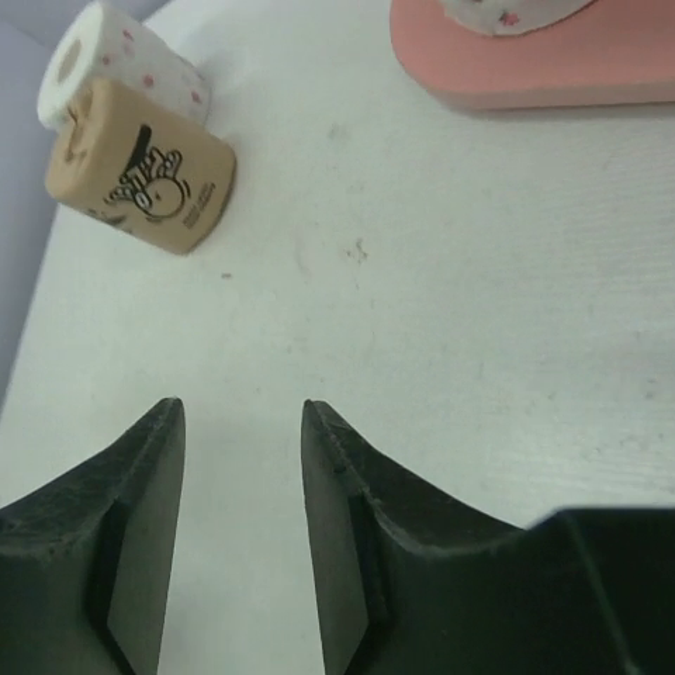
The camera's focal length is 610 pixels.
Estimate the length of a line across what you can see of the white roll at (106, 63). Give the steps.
Actual size ~ 12.7 cm
Opposite edges: (46, 67), (186, 60)
Apparent size = sqrt((186 - 46)**2 + (67 - 60)**2) = 140 px
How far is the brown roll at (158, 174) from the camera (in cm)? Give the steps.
Actual size ~ 13.6 cm
Opposite edges: (63, 130), (224, 204)
Apparent size = sqrt((224 - 63)**2 + (204 - 130)**2) = 177 px
Distance = focal length * actual size / apparent size = 610 * 13.6 / 177 = 46.9 cm
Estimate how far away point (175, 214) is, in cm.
47.0
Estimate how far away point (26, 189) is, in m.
0.81
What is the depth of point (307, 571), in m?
0.33
